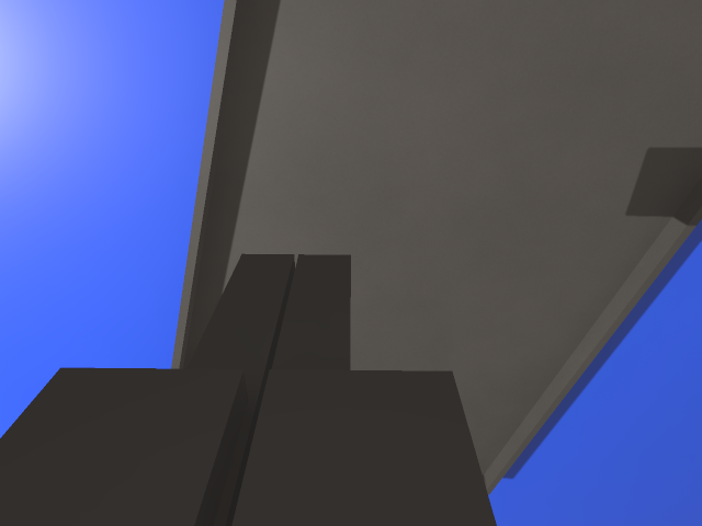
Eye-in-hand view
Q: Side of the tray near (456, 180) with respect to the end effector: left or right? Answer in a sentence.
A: I'm going with right.
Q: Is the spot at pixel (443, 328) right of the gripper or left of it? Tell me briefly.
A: Right for the spot at pixel (443, 328).
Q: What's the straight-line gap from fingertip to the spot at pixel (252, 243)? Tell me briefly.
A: 0.087 m, roughly.
